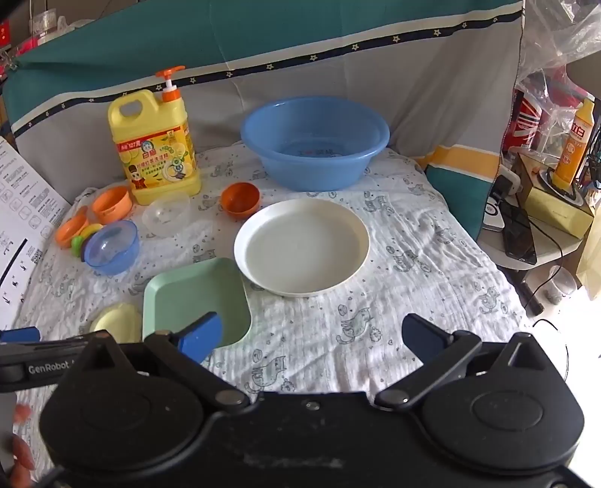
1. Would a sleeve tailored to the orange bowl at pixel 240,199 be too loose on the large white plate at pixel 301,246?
no
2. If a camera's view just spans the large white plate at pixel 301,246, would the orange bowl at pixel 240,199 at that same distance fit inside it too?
yes
